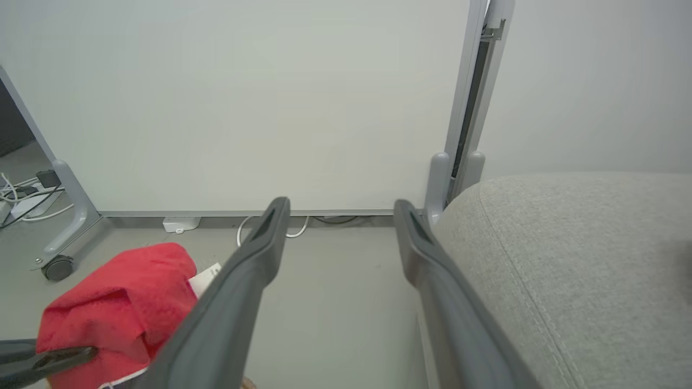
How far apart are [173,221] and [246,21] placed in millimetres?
582

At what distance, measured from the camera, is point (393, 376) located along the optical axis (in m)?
0.441

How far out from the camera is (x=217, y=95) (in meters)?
0.543

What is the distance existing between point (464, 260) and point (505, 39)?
0.438 m

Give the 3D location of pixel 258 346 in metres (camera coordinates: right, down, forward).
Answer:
(-0.160, 0.289, 0.491)

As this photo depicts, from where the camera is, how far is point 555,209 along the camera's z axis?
24.7 cm

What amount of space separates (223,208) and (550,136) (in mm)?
810

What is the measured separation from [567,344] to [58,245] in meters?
0.977

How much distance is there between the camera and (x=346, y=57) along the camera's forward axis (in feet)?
1.626

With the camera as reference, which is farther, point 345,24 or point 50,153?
point 50,153

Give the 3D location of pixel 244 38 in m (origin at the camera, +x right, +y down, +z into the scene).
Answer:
(-0.184, -0.287, 0.483)

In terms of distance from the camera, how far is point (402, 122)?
22.21 inches

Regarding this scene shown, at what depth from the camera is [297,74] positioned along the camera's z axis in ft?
1.690

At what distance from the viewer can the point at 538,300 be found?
0.186 meters

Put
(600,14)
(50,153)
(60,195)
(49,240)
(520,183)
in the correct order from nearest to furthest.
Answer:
(520,183) < (600,14) < (50,153) < (49,240) < (60,195)

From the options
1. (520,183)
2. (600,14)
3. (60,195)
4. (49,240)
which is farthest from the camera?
(60,195)

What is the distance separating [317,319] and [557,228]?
1.477 feet

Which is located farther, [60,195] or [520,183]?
[60,195]

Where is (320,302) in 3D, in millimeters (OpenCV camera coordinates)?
(-49, 235, 566)

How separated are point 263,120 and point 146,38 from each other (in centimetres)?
25.9

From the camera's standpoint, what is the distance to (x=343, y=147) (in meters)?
0.600

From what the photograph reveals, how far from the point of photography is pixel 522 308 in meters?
0.190

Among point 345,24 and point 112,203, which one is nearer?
point 345,24
